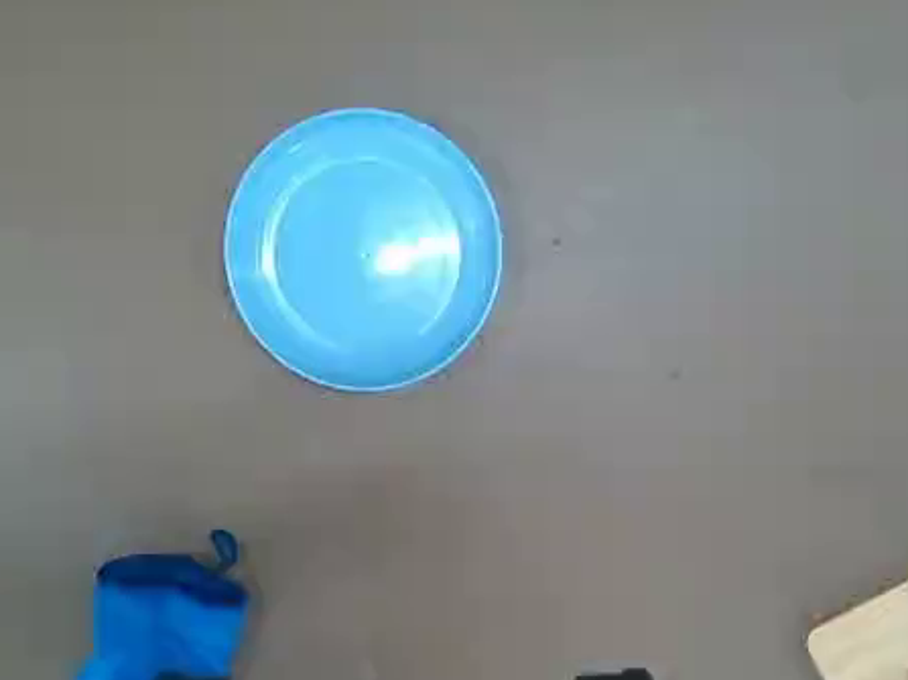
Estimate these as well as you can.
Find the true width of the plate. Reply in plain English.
Close to 19.8 cm.
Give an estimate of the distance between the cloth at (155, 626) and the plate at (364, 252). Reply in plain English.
32.0 cm
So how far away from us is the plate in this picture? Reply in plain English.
57.5 cm, roughly.
